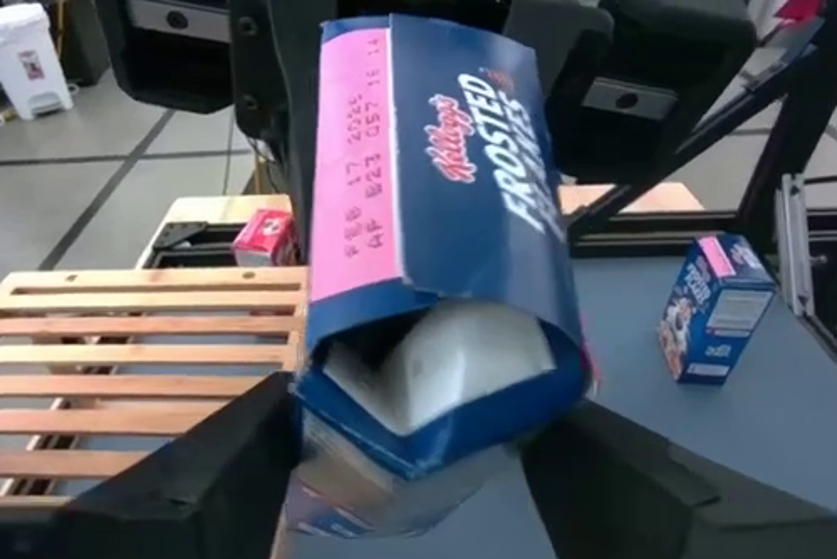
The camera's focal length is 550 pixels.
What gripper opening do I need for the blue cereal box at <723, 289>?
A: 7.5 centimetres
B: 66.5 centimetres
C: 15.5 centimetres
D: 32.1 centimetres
A
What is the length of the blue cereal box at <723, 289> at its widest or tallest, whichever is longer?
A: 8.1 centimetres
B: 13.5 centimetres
B
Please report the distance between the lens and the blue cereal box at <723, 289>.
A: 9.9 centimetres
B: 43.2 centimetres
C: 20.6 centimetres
B
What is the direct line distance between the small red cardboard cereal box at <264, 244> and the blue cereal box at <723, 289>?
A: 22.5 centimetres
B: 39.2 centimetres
B
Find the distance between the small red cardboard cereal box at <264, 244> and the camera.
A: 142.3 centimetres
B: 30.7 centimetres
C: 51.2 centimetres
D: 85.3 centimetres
C
